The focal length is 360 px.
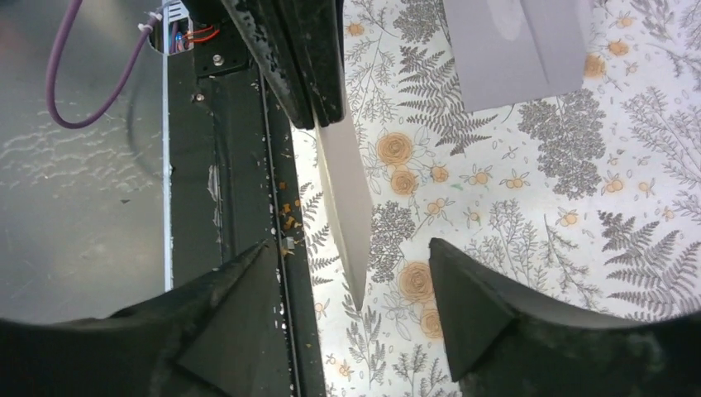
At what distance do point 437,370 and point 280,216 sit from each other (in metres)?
0.227

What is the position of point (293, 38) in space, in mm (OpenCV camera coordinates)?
(-12, -33, 71)

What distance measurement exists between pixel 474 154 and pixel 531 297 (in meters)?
0.321

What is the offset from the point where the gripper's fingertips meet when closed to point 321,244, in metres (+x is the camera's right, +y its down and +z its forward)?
(-0.034, 0.026, 0.231)

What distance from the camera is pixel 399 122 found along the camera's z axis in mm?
408

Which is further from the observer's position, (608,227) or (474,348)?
(608,227)

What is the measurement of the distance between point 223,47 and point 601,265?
49.9 cm

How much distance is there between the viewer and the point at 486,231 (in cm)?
36.1

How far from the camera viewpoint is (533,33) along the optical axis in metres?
0.397

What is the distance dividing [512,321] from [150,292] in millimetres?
411

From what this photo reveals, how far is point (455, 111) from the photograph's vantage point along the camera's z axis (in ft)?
1.322

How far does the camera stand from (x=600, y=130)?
1.231ft

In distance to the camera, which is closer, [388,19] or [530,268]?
[530,268]

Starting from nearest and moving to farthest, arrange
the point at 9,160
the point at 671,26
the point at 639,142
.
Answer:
the point at 639,142 → the point at 671,26 → the point at 9,160

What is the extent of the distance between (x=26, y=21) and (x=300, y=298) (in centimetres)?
59.5

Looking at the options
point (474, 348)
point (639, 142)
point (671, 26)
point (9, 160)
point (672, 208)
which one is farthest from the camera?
point (9, 160)

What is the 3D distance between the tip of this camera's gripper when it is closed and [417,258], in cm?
22.7

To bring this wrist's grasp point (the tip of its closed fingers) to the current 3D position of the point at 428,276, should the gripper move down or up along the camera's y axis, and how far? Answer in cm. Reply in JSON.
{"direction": "down", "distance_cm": 5.5}

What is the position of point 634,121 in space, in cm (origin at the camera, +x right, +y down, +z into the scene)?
(29.6, -8.6, 37.3)

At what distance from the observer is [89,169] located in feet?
1.454

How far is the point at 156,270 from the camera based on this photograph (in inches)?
15.49

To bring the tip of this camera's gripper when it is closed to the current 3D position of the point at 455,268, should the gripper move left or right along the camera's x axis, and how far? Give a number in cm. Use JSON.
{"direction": "right", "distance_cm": 3.3}

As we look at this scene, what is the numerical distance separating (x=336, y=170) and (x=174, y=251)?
0.353 meters

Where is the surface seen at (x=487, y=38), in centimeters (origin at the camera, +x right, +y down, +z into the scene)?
(15.4, -18.9, 40.9)

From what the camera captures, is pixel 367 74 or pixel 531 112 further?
pixel 367 74

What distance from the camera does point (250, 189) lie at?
0.409 meters

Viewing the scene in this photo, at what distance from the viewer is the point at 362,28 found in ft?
1.487
